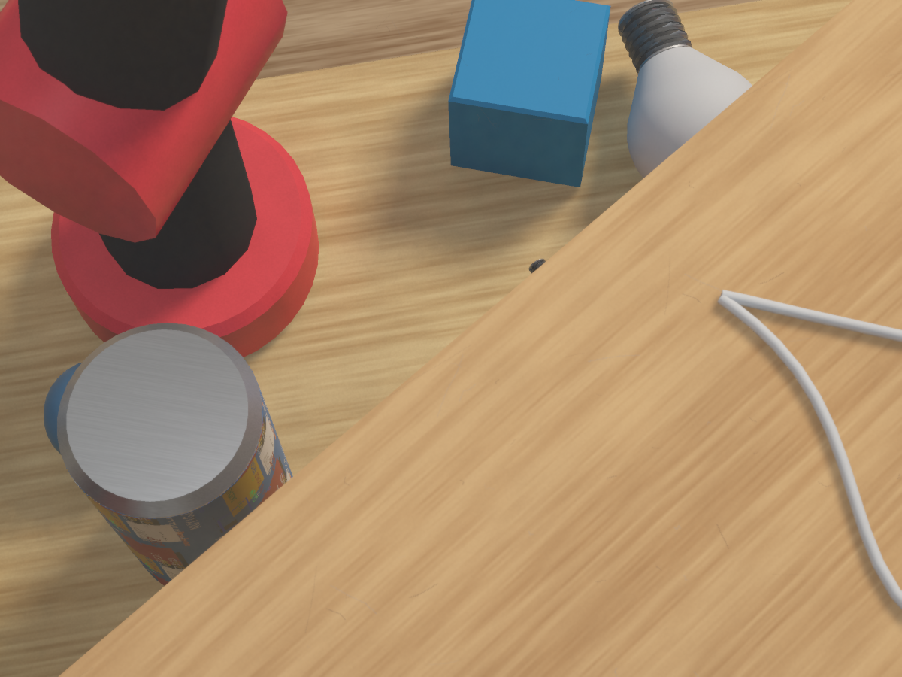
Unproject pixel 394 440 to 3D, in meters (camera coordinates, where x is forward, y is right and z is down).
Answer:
(0.417, -0.015, 0.027)

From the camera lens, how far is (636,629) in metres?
0.397

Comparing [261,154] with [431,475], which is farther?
[261,154]

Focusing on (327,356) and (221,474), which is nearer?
(221,474)

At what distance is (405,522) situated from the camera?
0.408 meters

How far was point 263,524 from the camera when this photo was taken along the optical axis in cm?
40.9

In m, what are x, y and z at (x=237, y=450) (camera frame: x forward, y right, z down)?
(0.496, -0.067, 0.035)

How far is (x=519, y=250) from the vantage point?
2.149 ft

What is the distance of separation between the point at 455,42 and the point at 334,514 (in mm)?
1300

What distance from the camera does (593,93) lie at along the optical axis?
620 mm

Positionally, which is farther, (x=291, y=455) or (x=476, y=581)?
(x=291, y=455)

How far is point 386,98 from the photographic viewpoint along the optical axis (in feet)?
2.244

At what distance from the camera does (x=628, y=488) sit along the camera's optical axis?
0.411 metres

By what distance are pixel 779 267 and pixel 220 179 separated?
21.8cm

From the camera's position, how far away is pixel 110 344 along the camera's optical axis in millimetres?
511

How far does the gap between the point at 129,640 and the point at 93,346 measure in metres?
0.263

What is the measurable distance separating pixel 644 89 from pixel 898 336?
0.782 feet
